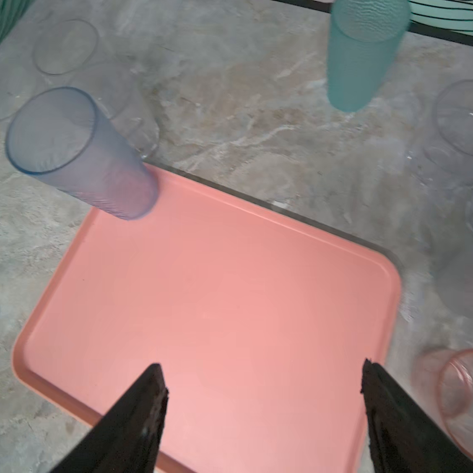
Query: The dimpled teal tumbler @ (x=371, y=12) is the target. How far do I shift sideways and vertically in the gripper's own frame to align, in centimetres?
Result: right by 12.0 centimetres, then up by 13.7 centimetres
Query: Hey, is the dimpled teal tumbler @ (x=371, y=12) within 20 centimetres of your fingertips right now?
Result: no
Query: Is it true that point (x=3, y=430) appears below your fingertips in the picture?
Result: yes
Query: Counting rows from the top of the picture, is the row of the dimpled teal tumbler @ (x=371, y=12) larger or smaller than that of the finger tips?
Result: smaller
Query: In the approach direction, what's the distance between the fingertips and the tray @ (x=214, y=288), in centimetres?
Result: 19.9 centimetres
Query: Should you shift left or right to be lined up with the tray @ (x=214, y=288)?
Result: left
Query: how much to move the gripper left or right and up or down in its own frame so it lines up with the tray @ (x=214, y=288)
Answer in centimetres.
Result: left by 4.9 centimetres, then down by 12.8 centimetres
